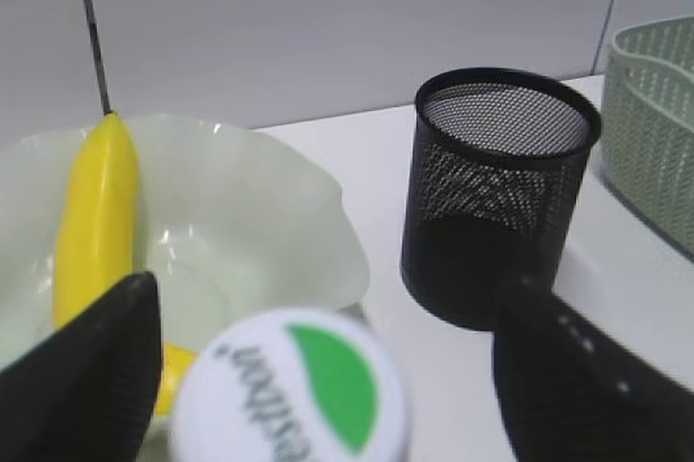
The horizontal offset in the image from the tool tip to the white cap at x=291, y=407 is 0.5 centimetres left.
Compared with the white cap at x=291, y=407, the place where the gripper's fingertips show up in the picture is higher.
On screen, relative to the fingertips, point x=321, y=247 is higher.
